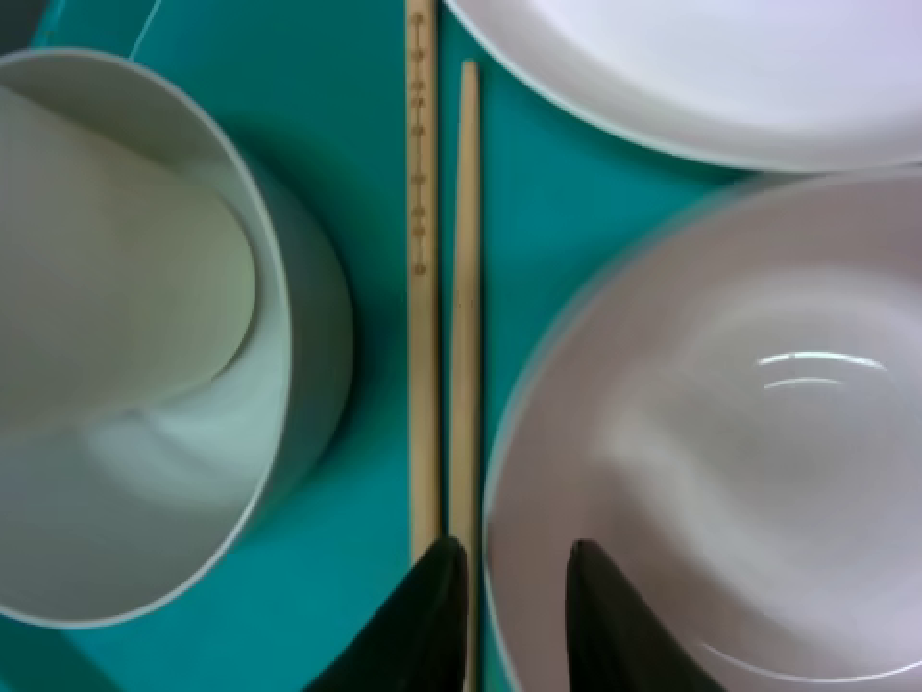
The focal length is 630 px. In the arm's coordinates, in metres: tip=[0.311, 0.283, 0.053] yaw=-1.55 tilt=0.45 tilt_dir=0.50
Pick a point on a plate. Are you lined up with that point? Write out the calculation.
Plate: pixel (836, 85)
Where the gripper would land: (543, 519)
Gap right in the picture ≈ 0.057 m
Gap up in the picture ≈ 0.087 m
Picture right, in the arm's axes = (cos(yaw), sin(yaw)) = (cos(-1.55), sin(-1.55)) = (0.021, -1.000)
Picture up, in the arm's axes = (-sin(yaw), cos(yaw)) = (1.000, 0.021)
Move = gap right · picture right + gap up · picture up = 0.057 · (0.021, -1.000) + 0.087 · (1.000, 0.021) = (0.088, -0.055) m
Target = tip + move = (0.311, 0.283) + (0.088, -0.055) = (0.399, 0.228) m
Length of the move = √(0.088² + (-0.055)²) = 0.104 m
Lined up (within 0.02 m)? 0.104 ≥ 0.02, so no
